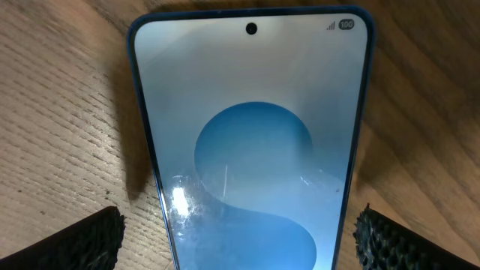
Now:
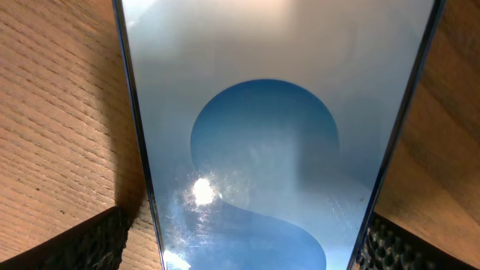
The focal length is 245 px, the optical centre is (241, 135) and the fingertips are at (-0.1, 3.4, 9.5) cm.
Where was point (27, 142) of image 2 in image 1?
[14, 148]
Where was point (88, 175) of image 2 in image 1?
[70, 177]
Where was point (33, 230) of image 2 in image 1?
[11, 231]
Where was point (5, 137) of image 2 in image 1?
out of view
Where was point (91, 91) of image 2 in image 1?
[79, 103]
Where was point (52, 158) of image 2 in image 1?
[36, 162]
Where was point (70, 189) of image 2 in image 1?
[52, 190]
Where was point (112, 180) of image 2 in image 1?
[93, 182]
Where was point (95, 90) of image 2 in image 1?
[82, 103]
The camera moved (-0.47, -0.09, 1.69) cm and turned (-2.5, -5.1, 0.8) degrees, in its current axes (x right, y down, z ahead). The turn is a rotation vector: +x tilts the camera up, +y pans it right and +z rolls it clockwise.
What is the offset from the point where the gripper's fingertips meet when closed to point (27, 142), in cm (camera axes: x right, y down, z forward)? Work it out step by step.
Same point in image 1: (14, 148)
Lens distortion: small
With the camera's turn undone = (14, 148) rotated by (2.5, 5.1, -0.8) degrees = (52, 140)
Disparity in x = 52 - 27 = 25 px
Pixels from centre = 52 - 241 = -189 px
Depth = (focal length * move right - pixels from centre * move ahead) / disparity = (245 * (-0.47) - (-189) * 1.69) / 25 = (-115.15 - (-319.41)) / 25 = 204.26 / 25 = 8.2 cm
Right of the camera ≈ -7.3 cm
Down from the camera ≈ 0.3 cm
Offset = (right, down, depth) - fingertips = (-7.3, 0.3, 8.2) - (-0.1, 3.4, 9.5) = (-7.2, -3.1, -1.3) cm
Between the fingers? no
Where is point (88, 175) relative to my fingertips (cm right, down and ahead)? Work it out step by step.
Same point in image 1: (70, 177)
Lens distortion: small
With the camera's turn undone = (70, 177) rotated by (2.5, 5.1, -0.8) degrees = (102, 166)
Disparity in x = 102 - 88 = 14 px
Pixels from centre = 102 - 241 = -139 px
Depth = (focal length * move right - pixels from centre * move ahead) / disparity = (245 * (-0.47) - (-139) * 1.69) / 14 = (-115.15 - (-234.91)) / 14 = 119.76 / 14 = 8.6 cm
Right of the camera = (x - centre x) * depth / focal length = (88 - 241) * 8.6 / 245 = -5.4 cm
Down from the camera = (y - centre y) * depth / focal length = (175 - 135) * 8.6 / 245 = 1.4 cm
Offset = (right, down, depth) - fingertips = (-5.4, 1.4, 8.6) - (-0.1, 3.4, 9.5) = (-5.3, -2.0, -0.9) cm
Between the fingers? no
